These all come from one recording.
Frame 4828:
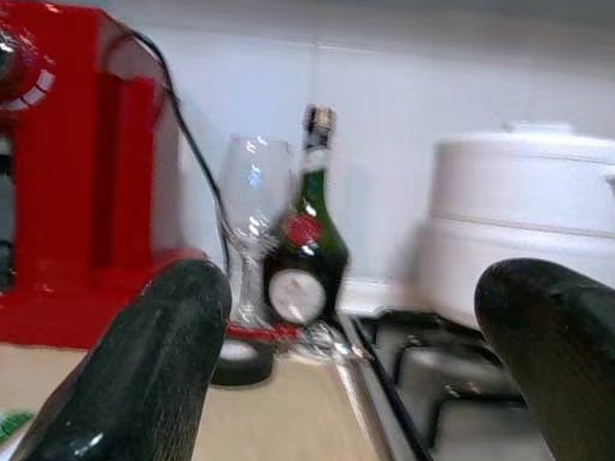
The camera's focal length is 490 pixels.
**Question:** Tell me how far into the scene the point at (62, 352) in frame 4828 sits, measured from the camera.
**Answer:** Around 40.1 cm.

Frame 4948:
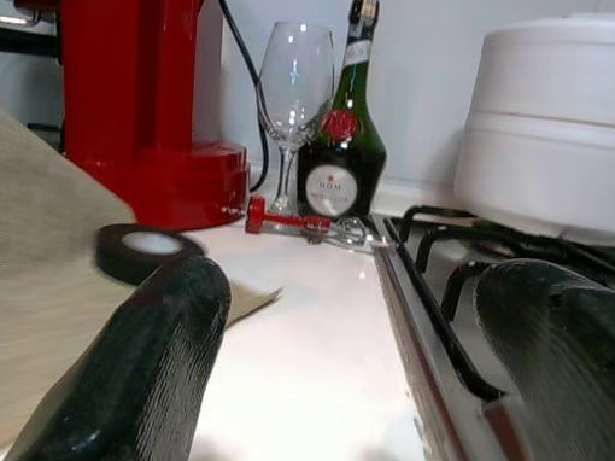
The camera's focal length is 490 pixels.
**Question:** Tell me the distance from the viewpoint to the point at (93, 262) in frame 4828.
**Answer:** Maybe 40.8 cm.

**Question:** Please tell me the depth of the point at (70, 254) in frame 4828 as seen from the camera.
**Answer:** Close to 40.3 cm.

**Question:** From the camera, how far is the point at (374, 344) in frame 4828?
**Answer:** I'd estimate 46.5 cm.

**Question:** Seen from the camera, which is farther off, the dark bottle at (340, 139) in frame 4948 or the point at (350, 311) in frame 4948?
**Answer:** the dark bottle at (340, 139) in frame 4948

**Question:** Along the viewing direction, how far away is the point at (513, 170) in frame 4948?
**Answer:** That's 41.4 cm.

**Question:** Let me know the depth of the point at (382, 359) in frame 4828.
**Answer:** It's 42.6 cm away.

